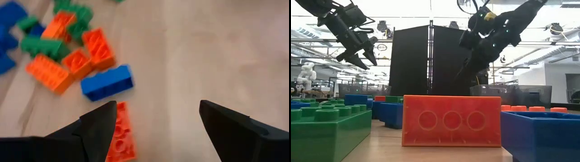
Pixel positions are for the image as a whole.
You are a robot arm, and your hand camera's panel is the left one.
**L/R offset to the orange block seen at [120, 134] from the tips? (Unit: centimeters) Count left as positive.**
3.9

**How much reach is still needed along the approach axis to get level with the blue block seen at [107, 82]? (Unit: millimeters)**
77

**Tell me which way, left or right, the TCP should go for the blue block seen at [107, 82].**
left

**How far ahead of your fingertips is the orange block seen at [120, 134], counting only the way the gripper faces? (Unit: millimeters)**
39

